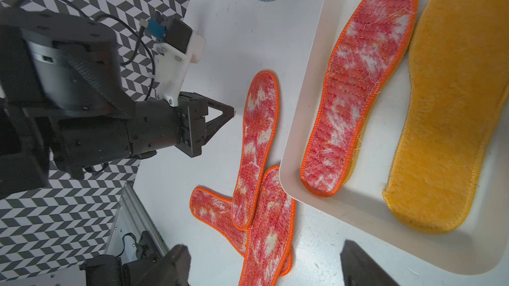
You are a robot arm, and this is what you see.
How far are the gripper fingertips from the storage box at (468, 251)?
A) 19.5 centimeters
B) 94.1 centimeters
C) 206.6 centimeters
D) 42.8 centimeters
A)
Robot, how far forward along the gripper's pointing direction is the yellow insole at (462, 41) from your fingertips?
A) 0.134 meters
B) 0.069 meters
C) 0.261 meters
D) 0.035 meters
A)
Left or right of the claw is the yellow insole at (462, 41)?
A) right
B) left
A)
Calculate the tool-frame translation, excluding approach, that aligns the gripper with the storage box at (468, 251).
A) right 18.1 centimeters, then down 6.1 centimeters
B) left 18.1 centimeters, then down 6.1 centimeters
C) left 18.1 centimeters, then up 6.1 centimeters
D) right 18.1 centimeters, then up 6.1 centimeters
A)
